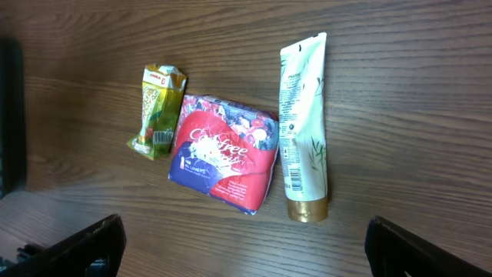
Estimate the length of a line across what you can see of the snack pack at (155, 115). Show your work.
Physical span: about 13.5 cm
Opposite edges: (146, 157), (168, 65)
Span in the image = sqrt((168 - 146)^2 + (157 - 65)^2) = 95 px
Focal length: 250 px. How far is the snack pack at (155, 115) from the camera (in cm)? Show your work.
Distance = focal length * physical span / span in the image = 250 * 13.5 / 95 = 35.5 cm
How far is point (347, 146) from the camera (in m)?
0.307
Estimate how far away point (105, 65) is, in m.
0.439
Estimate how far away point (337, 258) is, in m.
0.317
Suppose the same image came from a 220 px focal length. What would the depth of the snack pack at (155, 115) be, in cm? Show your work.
Distance = focal length * physical span / span in the image = 220 * 13.5 / 95 = 31.3 cm
